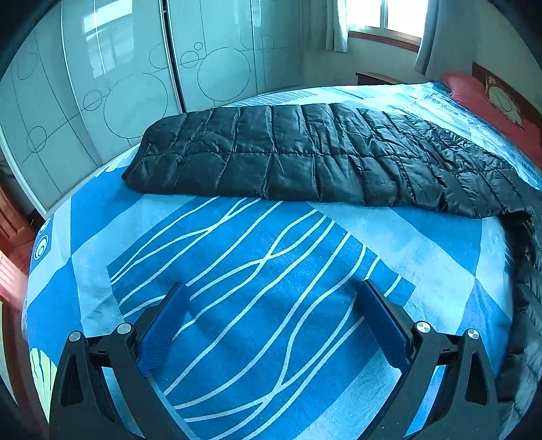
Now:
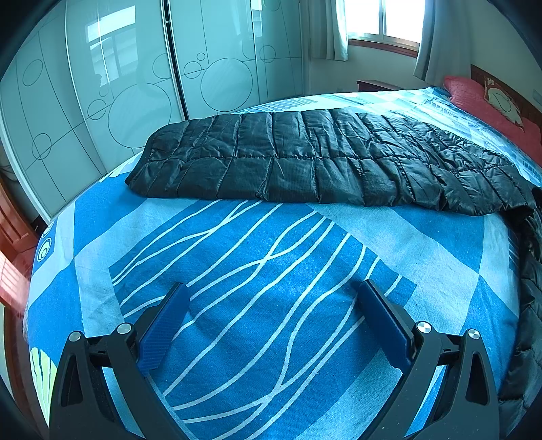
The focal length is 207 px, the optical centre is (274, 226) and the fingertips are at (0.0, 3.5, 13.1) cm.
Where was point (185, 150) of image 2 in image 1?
[183, 145]
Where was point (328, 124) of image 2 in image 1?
[328, 119]
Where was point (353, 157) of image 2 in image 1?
[354, 154]
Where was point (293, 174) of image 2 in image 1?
[293, 171]
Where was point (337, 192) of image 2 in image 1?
[338, 191]
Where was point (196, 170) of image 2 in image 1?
[194, 166]
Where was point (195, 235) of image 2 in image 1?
[194, 233]
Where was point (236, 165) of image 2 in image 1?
[235, 160]
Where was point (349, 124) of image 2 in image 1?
[349, 120]
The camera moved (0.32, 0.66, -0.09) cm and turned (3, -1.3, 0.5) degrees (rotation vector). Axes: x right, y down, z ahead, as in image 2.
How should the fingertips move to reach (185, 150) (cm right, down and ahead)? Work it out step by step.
In image 1: (183, 145)
Lens distortion: too large to triangulate
Estimated depth ≈ 19.6 cm
Right of the camera ≈ -9.4 cm
Down from the camera ≈ -8.0 cm
Offset = (right, down, depth) - fingertips = (-9.4, -8.0, 19.6) - (0.0, 3.5, 13.1) = (-9.4, -11.5, 6.5) cm
Between the fingers? no
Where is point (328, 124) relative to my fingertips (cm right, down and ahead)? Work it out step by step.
In image 1: (328, 119)
Lens distortion: too large to triangulate
Estimated depth ≈ 21.1 cm
Right of the camera ≈ 6.2 cm
Down from the camera ≈ -11.6 cm
Offset = (right, down, depth) - fingertips = (6.2, -11.6, 21.1) - (0.0, 3.5, 13.1) = (6.2, -15.1, 8.0) cm
Between the fingers? no
